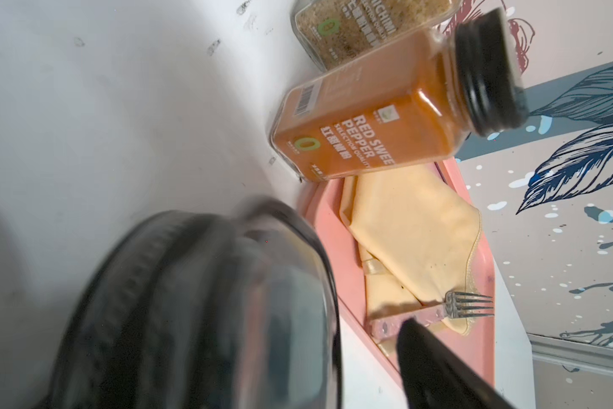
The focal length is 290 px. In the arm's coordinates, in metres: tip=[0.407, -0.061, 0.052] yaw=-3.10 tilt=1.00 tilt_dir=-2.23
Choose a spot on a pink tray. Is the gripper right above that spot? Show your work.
Pink tray: at (473, 347)
Spot straight below the gripper: (205, 317)
Gap right in the picture: about 0.380 m
Gap up in the picture: about -0.088 m
Picture right, in the arm's axes = (cos(yaw), sin(yaw)) = (cos(-3.10), sin(-3.10)) = (-0.999, -0.042)
Picture up, in the arm's axes = (-sin(yaw), cos(yaw)) = (0.042, -0.999)
Move = gap right * picture right + gap up * picture up = 0.380 * (-0.999, -0.042) + (-0.088) * (0.042, -0.999) = (-0.383, 0.072) m
Goal = tip + move = (0.407, -0.061) + (-0.383, 0.072) = (0.024, 0.011) m
Length of the move = sqrt((-0.383)^2 + 0.072^2) = 0.390 m
Lined up (within 0.02 m)? 0.390 >= 0.02, so no
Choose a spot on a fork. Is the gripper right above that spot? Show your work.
Fork: at (462, 304)
Spot straight below the gripper: (205, 317)
Gap right in the picture: about 0.310 m
Gap up in the picture: about -0.032 m, after correcting for the viewing angle (in raw pixels, the point is above the landing spot)
Picture right, in the arm's axes = (cos(yaw), sin(yaw)) = (cos(-3.10), sin(-3.10)) = (-0.999, -0.042)
Picture up, in the arm's axes = (-sin(yaw), cos(yaw)) = (0.042, -0.999)
Move = gap right * picture right + gap up * picture up = 0.310 * (-0.999, -0.042) + (-0.032) * (0.042, -0.999) = (-0.311, 0.019) m
Goal = tip + move = (0.407, -0.061) + (-0.311, 0.019) = (0.096, -0.042) m
Length of the move = sqrt((-0.311)^2 + 0.019^2) = 0.312 m
Lined up (within 0.02 m)? 0.312 >= 0.02, so no
